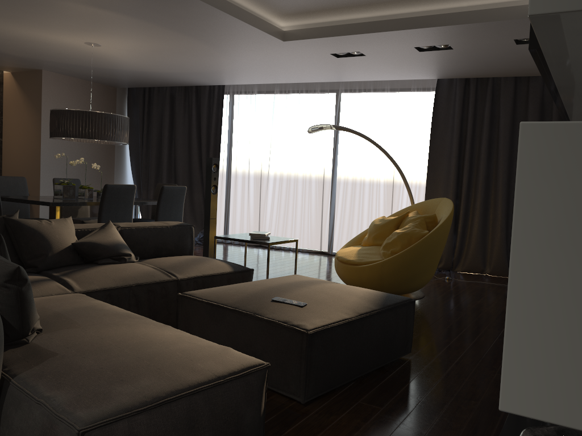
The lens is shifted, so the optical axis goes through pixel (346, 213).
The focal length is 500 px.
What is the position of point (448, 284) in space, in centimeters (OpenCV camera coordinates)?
(119, 82, 579)

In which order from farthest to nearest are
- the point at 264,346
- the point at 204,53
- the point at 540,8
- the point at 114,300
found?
the point at 204,53 → the point at 114,300 → the point at 264,346 → the point at 540,8

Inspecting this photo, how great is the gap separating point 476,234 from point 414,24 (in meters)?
3.00

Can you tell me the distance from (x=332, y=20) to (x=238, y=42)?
1049 mm

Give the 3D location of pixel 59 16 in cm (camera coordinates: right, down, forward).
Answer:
(-266, -183, 465)

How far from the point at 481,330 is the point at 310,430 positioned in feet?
6.98

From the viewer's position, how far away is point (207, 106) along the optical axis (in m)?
8.08

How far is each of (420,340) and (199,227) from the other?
560cm

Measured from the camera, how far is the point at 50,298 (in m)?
2.61

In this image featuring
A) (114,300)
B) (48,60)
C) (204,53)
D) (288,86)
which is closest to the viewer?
(114,300)

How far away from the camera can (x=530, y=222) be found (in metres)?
0.23

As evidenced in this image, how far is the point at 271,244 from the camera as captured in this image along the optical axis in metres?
4.23

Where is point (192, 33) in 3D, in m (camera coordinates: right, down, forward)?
(-1.52, -1.79, 4.98)

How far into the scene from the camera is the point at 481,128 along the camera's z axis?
6.40 m

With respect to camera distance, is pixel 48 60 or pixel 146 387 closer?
pixel 146 387

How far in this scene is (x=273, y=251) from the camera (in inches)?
302

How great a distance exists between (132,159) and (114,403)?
8.04 meters

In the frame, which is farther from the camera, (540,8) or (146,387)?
(146,387)

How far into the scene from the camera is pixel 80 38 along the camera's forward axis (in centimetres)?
541

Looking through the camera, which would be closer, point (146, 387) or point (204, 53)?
point (146, 387)

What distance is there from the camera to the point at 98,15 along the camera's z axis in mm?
4566

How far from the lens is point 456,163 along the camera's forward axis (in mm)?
6446

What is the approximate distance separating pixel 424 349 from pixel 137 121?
725 centimetres
